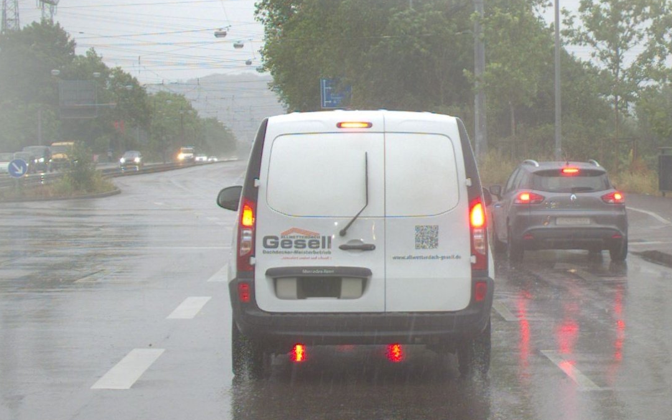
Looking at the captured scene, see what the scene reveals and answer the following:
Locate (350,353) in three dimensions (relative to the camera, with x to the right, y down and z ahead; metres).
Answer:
(0.09, 0.92, 13.70)

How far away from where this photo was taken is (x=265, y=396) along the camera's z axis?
44.9 feet

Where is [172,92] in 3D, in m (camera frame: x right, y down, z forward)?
(-1.05, -0.75, 13.68)

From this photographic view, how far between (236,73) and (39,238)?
171ft

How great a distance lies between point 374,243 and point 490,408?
1.29m

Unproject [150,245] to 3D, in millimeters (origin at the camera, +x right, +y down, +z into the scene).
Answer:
(-1184, 223, 13656)

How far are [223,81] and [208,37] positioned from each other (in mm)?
325

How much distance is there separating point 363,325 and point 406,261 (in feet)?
1.62

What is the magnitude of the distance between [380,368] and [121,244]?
1.83m

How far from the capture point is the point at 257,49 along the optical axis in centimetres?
1366

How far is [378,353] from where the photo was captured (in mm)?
13664

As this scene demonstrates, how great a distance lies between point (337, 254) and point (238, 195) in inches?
29.1

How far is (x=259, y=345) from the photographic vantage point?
13.8m

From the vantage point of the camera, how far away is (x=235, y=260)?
542 inches

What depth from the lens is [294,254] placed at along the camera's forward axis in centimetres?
1370

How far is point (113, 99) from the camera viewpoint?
13.6m

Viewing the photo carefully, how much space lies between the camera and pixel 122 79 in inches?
536

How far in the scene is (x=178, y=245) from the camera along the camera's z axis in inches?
537
